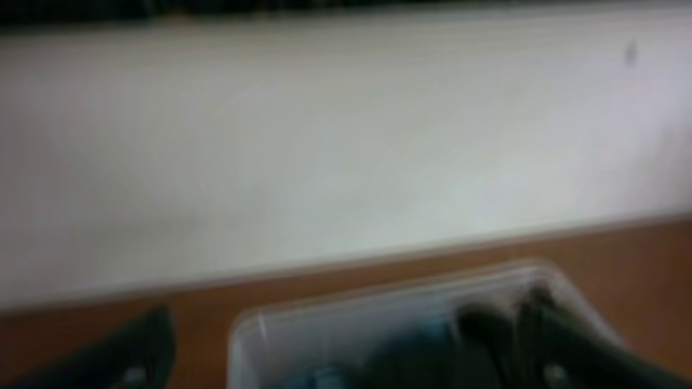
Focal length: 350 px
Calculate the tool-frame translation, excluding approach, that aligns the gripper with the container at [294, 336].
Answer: left: 0.058 m; down: 0.248 m
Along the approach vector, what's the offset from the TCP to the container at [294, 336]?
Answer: 0.217 m
